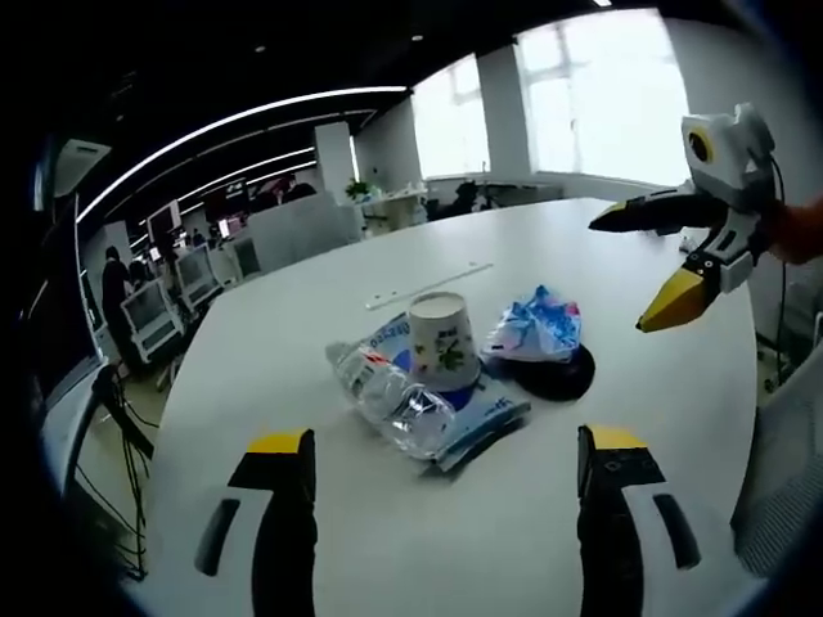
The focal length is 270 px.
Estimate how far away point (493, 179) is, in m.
2.93
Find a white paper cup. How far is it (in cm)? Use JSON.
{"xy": [444, 354], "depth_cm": 24.4}
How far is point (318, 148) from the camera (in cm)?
431.3
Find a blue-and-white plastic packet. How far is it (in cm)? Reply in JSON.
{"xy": [538, 328], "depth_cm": 24.9}
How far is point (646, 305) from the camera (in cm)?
36.2
